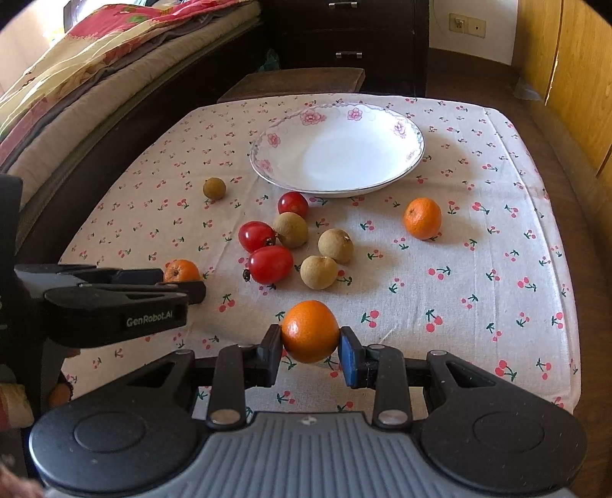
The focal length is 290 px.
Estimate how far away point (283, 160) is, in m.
0.312
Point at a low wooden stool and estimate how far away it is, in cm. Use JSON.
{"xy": [309, 80], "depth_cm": 48.0}
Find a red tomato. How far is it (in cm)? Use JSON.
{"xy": [292, 201], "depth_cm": 24.9}
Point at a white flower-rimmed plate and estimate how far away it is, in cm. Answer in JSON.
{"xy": [343, 149], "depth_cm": 31.5}
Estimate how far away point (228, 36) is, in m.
0.611
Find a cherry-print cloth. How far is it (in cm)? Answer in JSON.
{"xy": [485, 291], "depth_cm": 19.6}
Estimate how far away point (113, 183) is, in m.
0.393
